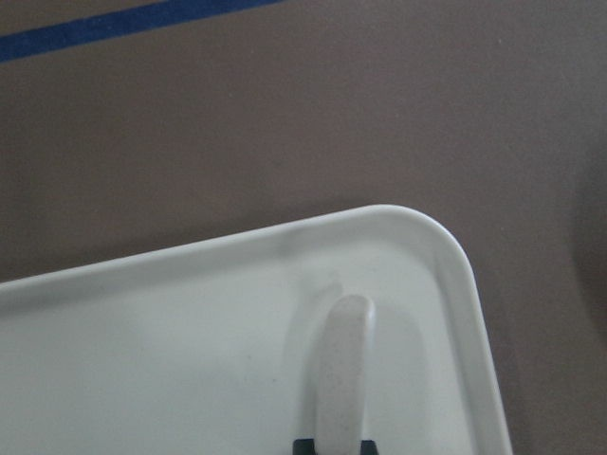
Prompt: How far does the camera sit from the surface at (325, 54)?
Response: 7.7 in

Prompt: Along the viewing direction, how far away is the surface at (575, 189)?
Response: 7.9 in

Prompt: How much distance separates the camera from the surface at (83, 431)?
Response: 6.9 in

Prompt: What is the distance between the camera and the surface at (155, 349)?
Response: 7.1 in

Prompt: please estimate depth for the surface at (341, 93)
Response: 7.7 in

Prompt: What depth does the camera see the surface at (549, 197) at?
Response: 7.9 in

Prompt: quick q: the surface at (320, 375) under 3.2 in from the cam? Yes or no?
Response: No

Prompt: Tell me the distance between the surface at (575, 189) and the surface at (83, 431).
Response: 9.3 in

